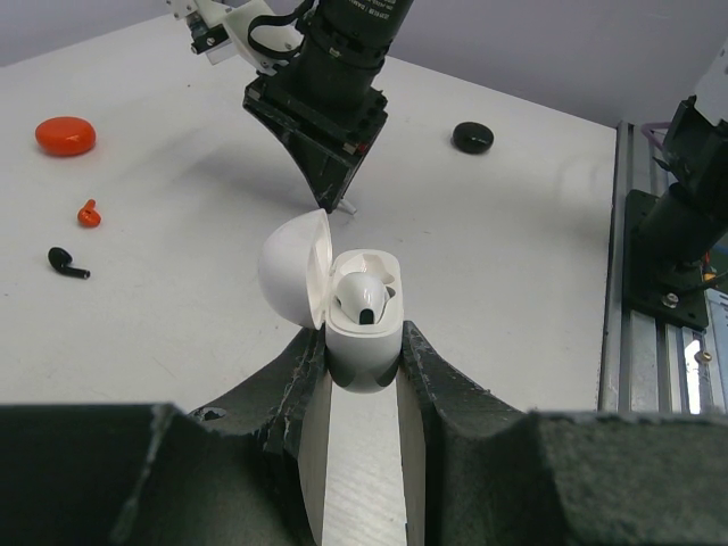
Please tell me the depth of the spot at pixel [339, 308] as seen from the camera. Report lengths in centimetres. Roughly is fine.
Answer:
The spot at pixel [339, 308] sits about 12 centimetres away.
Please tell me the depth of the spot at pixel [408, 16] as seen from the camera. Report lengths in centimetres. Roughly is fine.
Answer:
The spot at pixel [408, 16] sits about 69 centimetres away.
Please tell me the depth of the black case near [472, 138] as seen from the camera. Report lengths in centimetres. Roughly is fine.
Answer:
The black case near [472, 138] sits about 52 centimetres away.
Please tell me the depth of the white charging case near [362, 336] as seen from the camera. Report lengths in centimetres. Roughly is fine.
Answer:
The white charging case near [362, 336] sits about 11 centimetres away.
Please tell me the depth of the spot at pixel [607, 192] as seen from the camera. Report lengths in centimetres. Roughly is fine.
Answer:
The spot at pixel [607, 192] sits about 51 centimetres away.
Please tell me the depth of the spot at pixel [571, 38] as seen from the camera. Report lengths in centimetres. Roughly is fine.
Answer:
The spot at pixel [571, 38] sits about 63 centimetres away.
